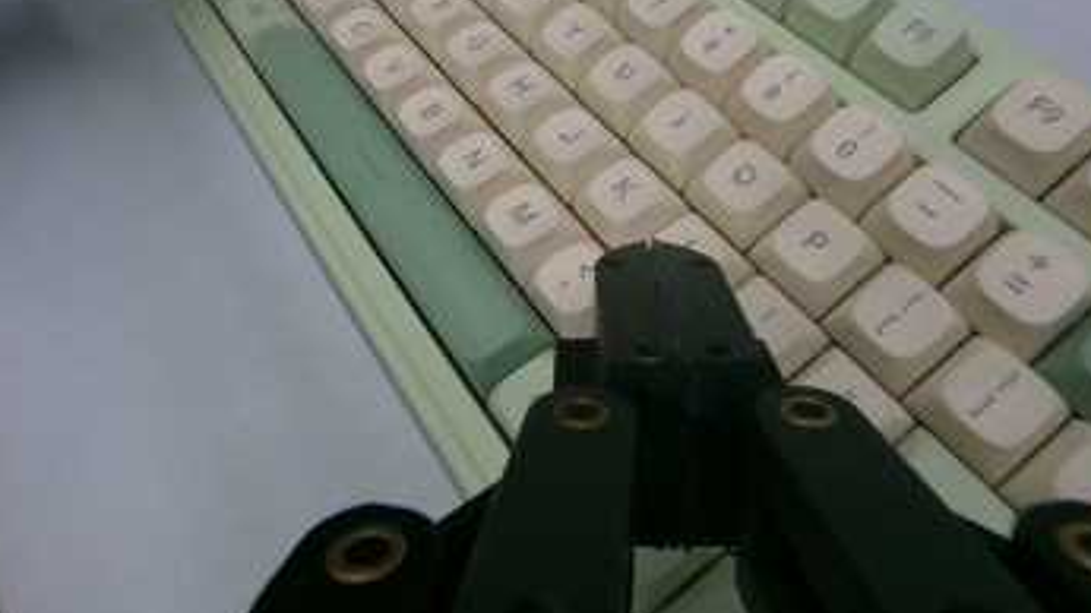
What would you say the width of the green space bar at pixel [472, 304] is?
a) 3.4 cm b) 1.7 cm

b

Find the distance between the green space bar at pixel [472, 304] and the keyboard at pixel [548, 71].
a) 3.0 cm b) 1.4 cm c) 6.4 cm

c

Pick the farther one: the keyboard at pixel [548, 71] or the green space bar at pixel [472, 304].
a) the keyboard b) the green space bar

a

